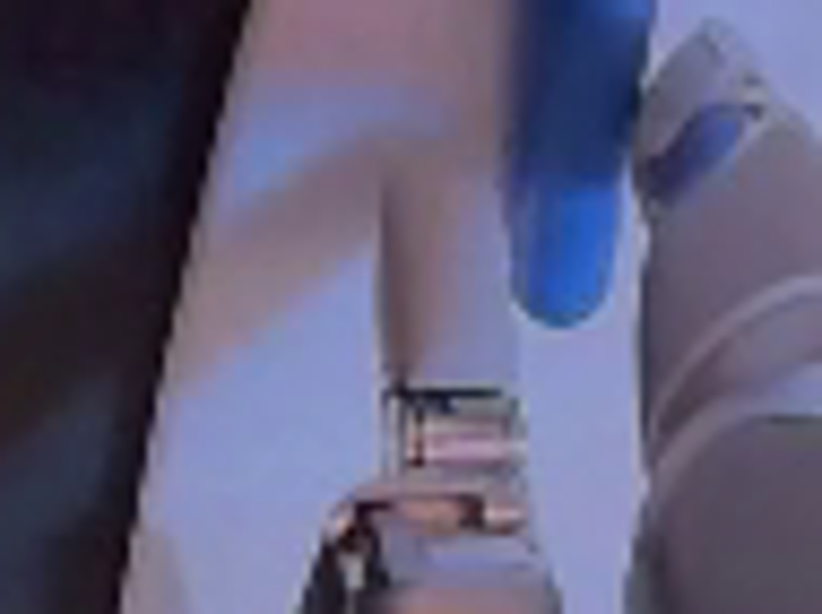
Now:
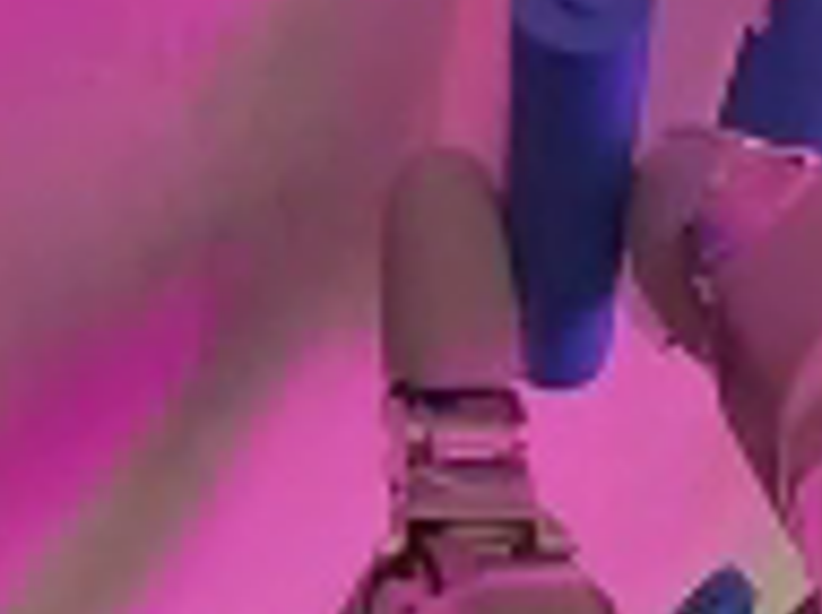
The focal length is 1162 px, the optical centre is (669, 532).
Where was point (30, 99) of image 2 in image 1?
out of view
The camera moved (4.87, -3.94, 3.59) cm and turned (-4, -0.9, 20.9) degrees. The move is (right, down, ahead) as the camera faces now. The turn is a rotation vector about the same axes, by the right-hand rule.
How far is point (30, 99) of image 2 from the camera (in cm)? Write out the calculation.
In image 1: out of view, so can't triangulate
Depth ≈ 9.1 cm
